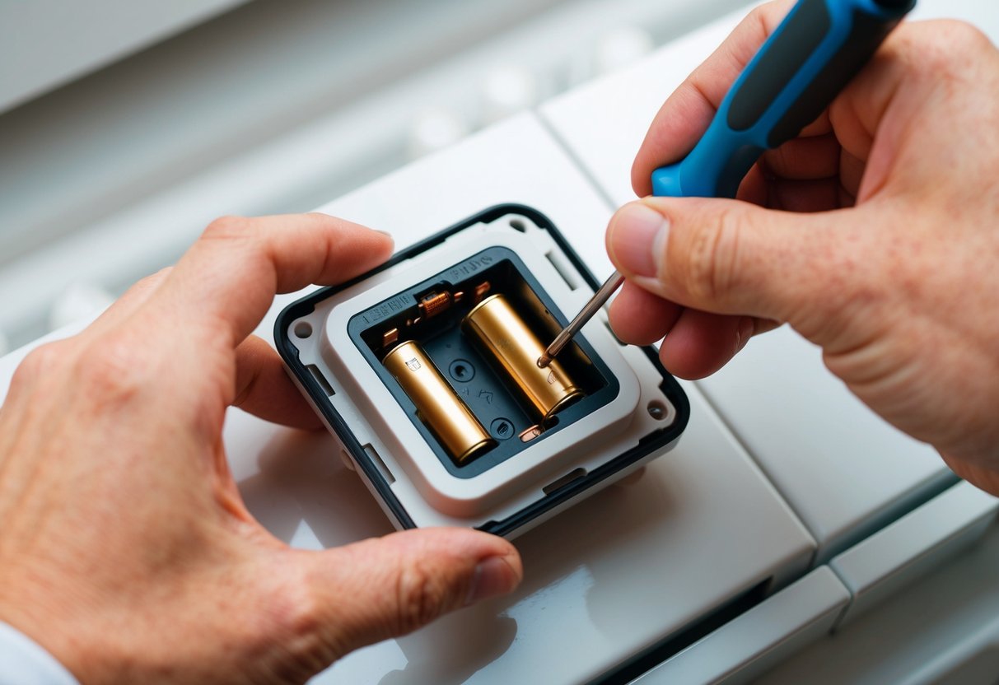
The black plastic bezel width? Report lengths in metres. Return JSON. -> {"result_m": 0.099}
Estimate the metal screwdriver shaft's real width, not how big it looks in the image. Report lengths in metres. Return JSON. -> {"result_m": 0.004}
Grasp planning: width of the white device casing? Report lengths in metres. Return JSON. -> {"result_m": 0.090}
